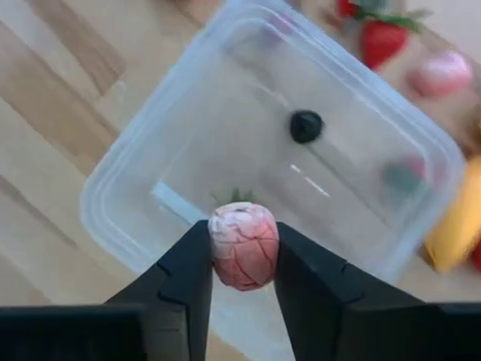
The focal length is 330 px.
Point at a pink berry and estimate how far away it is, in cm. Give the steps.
Location: (245, 244)
Opposite edges: (240, 203), (250, 290)
Apparent span = sqrt((250 - 240)^2 + (290 - 203)^2) = 88 px
Real span ≈ 2.5 cm
Depth = focal length * real span / apparent span = 330 * 2.5 / 88 = 9.4 cm
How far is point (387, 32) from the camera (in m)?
0.222
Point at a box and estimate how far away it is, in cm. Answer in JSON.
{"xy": [190, 161], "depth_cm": 24.9}
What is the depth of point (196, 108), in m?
0.247
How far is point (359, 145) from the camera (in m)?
0.249
